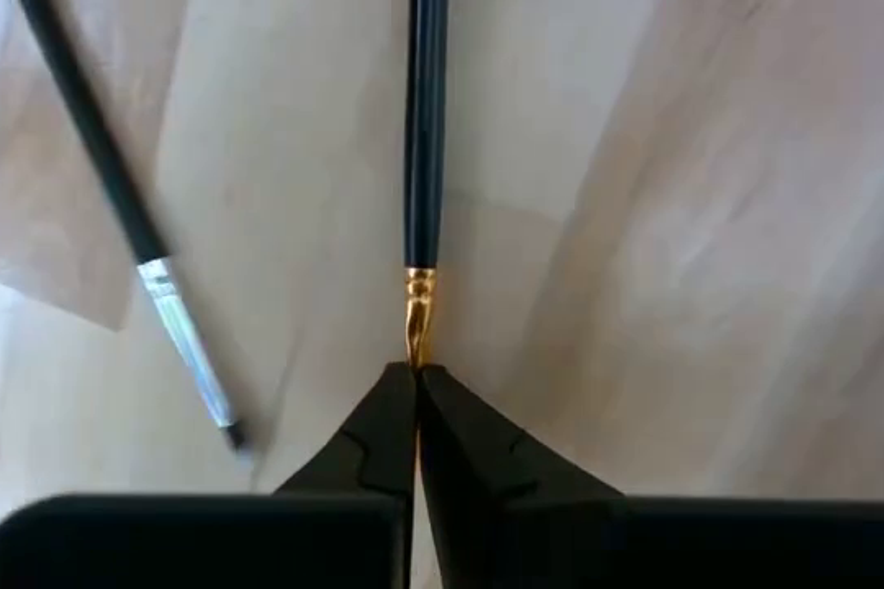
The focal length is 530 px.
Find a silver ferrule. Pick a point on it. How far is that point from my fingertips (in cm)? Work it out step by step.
Where the fingertips would meet: pixel (417, 387), depth ≈ 10.9 cm
Silver ferrule: pixel (156, 270), depth ≈ 12.1 cm
Ahead = object depth - fingertip depth = 12.1 - 10.9 = 1.2 cm
Right of the fingertips ≈ -5.8 cm
Down from the fingertips ≈ -2.5 cm
Distance = √(ahead² + right² + down²) = √(1.2² + (-5.8)² + (-2.5)²) = 6.4 cm
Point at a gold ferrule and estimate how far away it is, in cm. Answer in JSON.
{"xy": [421, 278], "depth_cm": 10.3}
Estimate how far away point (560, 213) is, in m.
0.10
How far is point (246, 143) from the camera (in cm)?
11.1
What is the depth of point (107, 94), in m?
0.12
